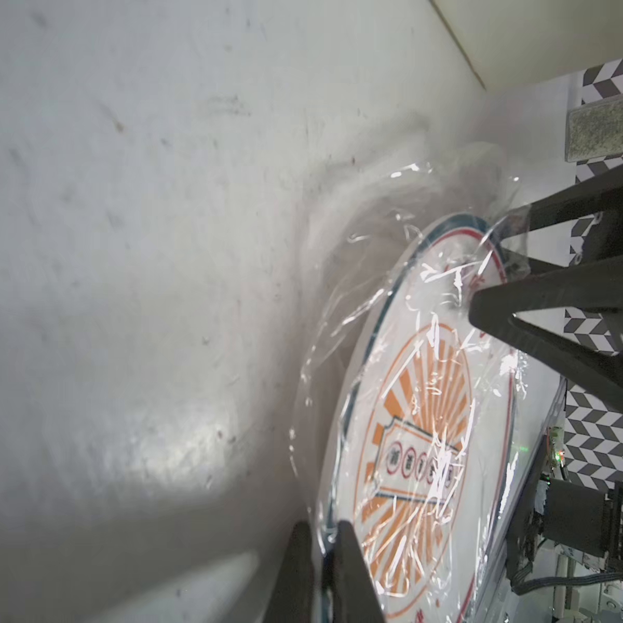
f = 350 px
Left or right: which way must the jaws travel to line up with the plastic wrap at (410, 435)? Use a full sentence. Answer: Relative to the end effector, the plastic wrap at (410, 435) falls on the right.
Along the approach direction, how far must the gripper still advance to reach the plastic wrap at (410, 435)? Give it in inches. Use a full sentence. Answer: In the gripper's forward direction, the gap from the tips to the plastic wrap at (410, 435) measures 1.7 in.
